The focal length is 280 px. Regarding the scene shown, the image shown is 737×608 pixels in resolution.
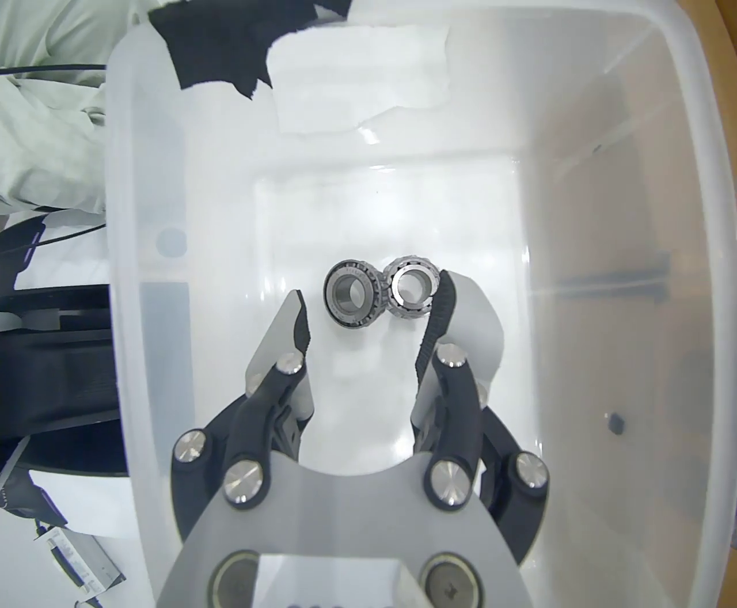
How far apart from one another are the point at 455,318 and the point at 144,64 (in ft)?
0.44

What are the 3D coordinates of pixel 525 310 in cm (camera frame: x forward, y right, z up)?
(16.7, 10.2, -1.1)

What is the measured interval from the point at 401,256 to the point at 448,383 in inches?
4.16

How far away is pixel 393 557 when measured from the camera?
4.7cm

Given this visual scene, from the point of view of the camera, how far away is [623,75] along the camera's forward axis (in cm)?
9.4

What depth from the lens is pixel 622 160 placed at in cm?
10.2

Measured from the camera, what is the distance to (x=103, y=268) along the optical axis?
0.41 metres

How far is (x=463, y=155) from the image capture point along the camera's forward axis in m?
0.17

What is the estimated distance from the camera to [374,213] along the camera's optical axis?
0.17 meters

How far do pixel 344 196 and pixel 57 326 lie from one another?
59.9 centimetres

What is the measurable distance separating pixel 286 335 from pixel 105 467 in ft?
1.84

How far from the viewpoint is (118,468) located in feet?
1.34

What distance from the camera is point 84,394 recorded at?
17.15 inches

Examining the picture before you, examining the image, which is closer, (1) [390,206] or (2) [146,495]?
(2) [146,495]

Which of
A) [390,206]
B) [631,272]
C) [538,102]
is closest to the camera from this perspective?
[631,272]

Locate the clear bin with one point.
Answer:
(663, 173)

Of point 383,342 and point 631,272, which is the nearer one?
point 631,272

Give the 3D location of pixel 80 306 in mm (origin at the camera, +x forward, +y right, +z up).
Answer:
(462, -500, -22)
